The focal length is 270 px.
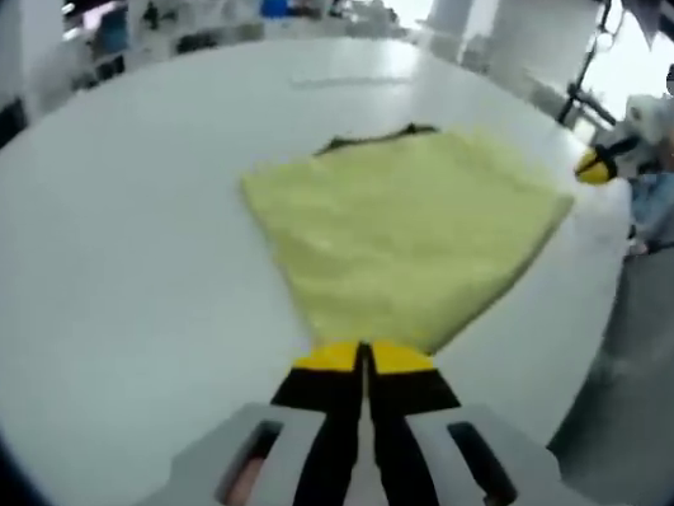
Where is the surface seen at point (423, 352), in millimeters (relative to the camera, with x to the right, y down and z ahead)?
(52, 63, 154)

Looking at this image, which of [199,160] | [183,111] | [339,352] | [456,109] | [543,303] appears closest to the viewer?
[339,352]

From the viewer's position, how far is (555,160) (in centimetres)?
36.9

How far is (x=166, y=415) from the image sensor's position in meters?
0.116

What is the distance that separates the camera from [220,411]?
126 mm

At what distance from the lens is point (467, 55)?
2.671 metres

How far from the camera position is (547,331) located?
0.167 m

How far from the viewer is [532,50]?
2519 millimetres

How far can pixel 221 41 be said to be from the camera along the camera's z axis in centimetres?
314.5

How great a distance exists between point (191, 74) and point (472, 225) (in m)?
0.668

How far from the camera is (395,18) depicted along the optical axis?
2.189 m

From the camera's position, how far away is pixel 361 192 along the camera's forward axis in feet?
0.769

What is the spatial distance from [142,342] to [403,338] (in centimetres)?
17.3

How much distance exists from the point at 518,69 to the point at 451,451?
510.5cm

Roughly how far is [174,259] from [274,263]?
82 mm

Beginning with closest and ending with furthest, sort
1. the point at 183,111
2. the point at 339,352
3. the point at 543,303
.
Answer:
the point at 339,352, the point at 543,303, the point at 183,111

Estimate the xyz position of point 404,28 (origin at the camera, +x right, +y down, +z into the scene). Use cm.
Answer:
(62.2, -222.2, 194.5)

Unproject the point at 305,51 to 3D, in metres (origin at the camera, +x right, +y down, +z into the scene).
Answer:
(-0.108, -0.579, 0.625)

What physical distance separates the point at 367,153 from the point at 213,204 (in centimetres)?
16.8

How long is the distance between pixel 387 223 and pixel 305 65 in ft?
1.706

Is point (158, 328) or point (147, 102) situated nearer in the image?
point (158, 328)

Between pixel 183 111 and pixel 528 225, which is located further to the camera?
pixel 183 111
